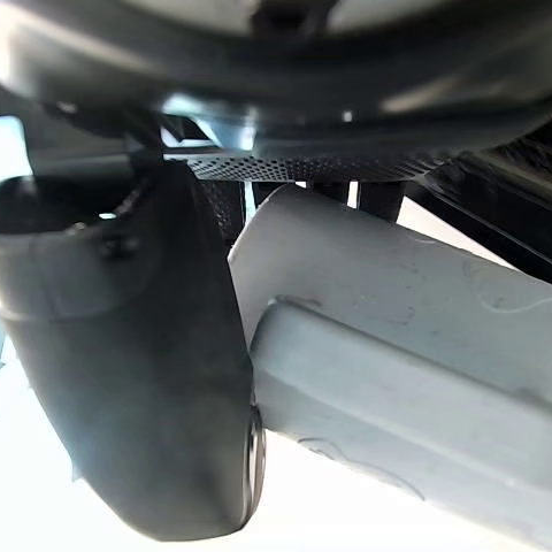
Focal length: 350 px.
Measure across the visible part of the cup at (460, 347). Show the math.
Physical span ≈ 5.7 cm
Edges: (402, 487), (496, 264)
Span in pixels = √((496 - 402)² + (487 - 264)²) = 242 px
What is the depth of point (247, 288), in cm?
8.3
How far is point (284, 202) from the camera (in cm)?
9.5
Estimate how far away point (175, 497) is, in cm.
6.7
